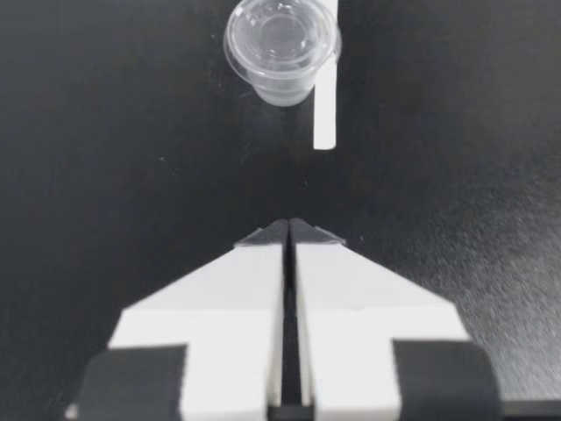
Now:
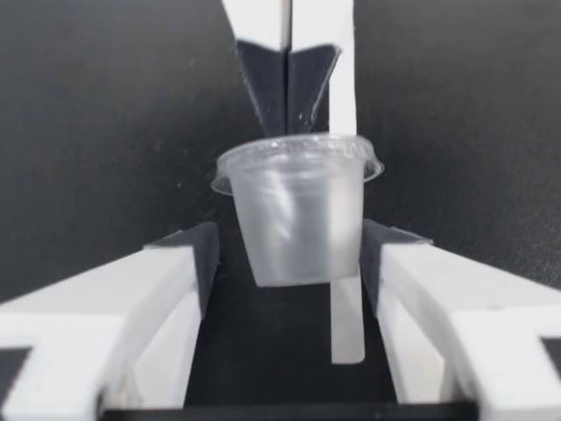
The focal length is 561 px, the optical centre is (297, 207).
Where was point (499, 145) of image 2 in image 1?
[435, 14]
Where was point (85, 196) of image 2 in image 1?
[150, 42]
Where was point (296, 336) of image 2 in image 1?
[291, 131]
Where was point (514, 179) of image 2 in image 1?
[442, 37]
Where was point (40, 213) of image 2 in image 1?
[121, 52]
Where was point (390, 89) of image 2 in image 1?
out of view
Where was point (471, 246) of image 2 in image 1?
[408, 80]
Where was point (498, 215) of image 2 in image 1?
[428, 60]
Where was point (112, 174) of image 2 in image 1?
[168, 27]
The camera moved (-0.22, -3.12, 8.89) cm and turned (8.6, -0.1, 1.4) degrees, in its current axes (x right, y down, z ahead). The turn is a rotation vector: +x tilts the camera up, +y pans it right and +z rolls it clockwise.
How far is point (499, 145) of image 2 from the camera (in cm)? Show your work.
In image 1: (435, 14)
Lens distortion: small
Corrected for the turn = (435, 14) rotated by (-8.6, 0.1, -1.4) degrees = (427, 101)
Disparity in x = 427 − 499 = -72 px
Pixels from centre = 427 − 297 = 130 px
Depth = (focal length × move right − pixels from centre × move ahead) / disparity = (561 × (-0.22) − 130 × 8.89) / (-72) = (-123.42 − 1155.7) / (-72) = -1279.12 / (-72) = 17.8 cm
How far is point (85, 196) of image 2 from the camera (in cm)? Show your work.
In image 1: (150, 42)
Lens distortion: small
Corrected for the turn = (150, 42) rotated by (-8.6, 0.1, -1.4) degrees = (153, 134)
Disparity in x = 153 − 85 = 68 px
Pixels from centre = 153 − 297 = -144 px
Depth = (focal length × move right − pixels from centre × move ahead) / disparity = (561 × (-0.22) − (-144) × 8.89) / 68 = (-123.42 − (-1280.16)) / 68 = 1156.74 / 68 = 17.0 cm
